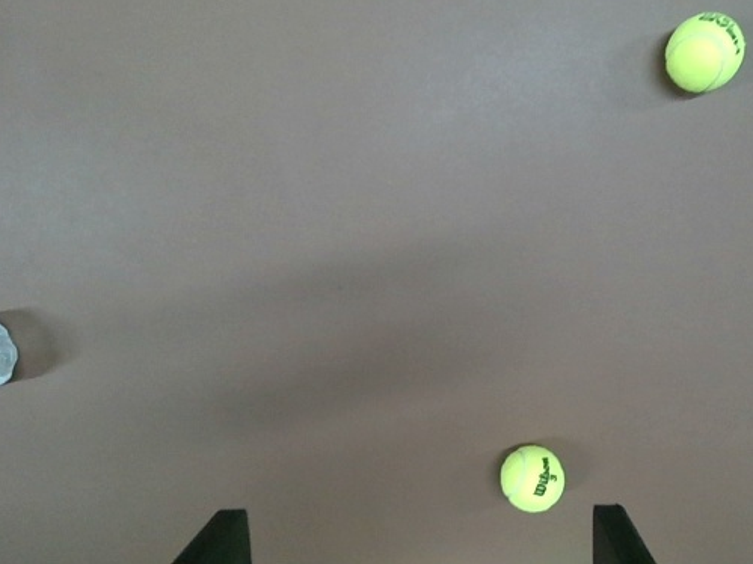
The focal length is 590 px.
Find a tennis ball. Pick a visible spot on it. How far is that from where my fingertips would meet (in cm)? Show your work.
Where the fingertips would meet: at (422, 514), depth ≈ 16.4 cm
Tennis ball: at (706, 44), depth ≈ 50.4 cm
Ahead = object depth - fingertip depth = 50.4 - 16.4 = 34.0 cm
Right of the fingertips ≈ 22.5 cm
Down from the fingertips ≈ -28.5 cm
Distance = √(ahead² + right² + down²) = √(34.0² + 22.5² + (-28.5)²) = 49.7 cm
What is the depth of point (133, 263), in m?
0.60
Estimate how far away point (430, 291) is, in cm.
61.2
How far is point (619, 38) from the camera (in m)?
0.55
